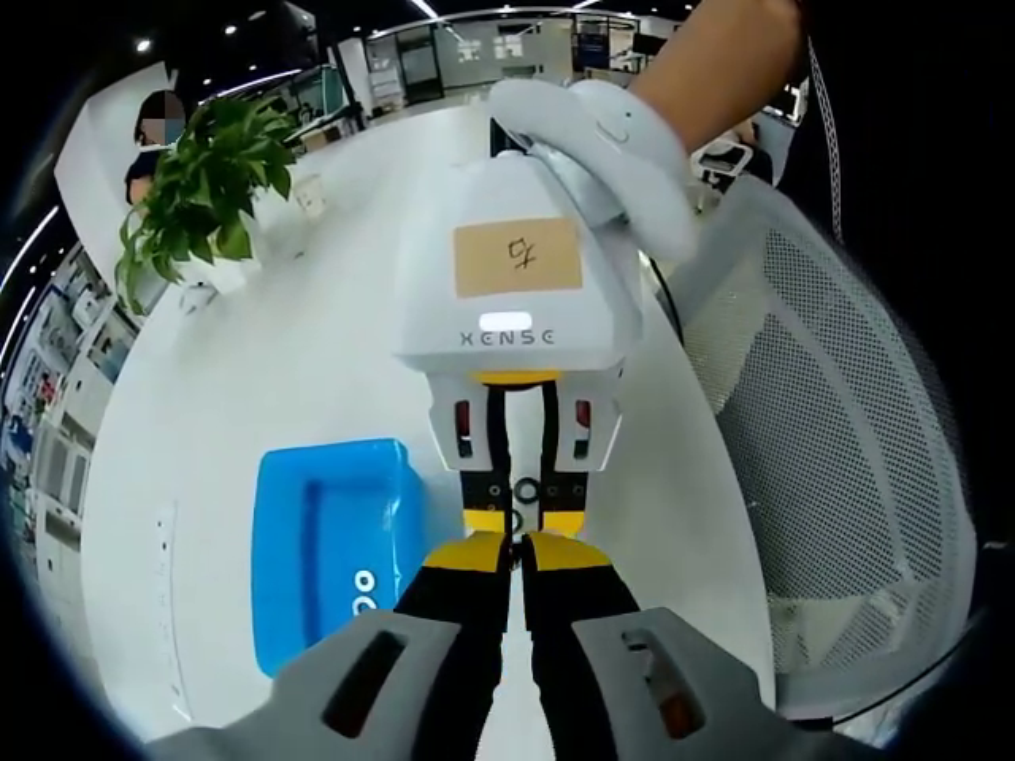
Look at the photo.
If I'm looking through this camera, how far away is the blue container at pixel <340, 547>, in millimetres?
200
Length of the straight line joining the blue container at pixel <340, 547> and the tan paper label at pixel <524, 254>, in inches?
9
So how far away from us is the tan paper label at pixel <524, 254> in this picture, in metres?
0.06
